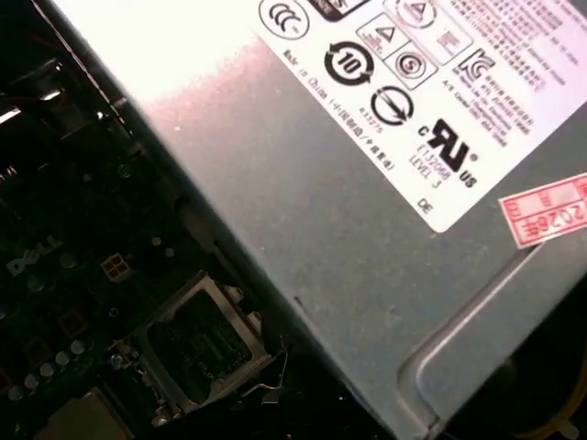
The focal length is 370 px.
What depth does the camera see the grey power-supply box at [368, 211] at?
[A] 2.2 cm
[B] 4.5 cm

B

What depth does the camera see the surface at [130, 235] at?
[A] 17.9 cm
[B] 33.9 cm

A

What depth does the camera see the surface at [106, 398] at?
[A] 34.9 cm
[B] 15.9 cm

B

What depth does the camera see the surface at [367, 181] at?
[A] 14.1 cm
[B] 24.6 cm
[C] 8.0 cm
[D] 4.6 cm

D

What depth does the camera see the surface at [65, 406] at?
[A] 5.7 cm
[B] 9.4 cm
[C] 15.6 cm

C

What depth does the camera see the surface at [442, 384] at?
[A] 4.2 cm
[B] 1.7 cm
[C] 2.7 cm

A

